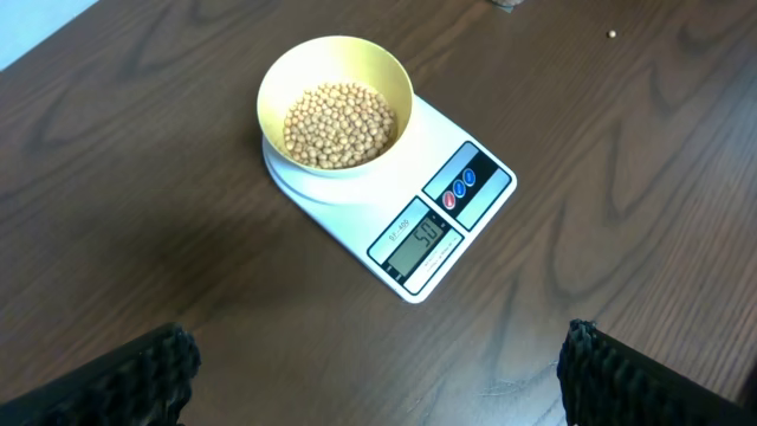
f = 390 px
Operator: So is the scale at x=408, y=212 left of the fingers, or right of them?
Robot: Right
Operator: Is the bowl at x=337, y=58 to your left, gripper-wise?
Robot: Yes
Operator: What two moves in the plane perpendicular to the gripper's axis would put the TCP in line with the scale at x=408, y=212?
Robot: 0.9 inches right, then 2.8 inches down
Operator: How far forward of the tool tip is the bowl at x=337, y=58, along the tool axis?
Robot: 10.9 inches
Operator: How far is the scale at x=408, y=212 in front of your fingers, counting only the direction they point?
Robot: 8.8 inches
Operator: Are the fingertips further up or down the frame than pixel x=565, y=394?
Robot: Up
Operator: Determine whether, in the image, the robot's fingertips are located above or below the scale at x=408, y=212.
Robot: Below
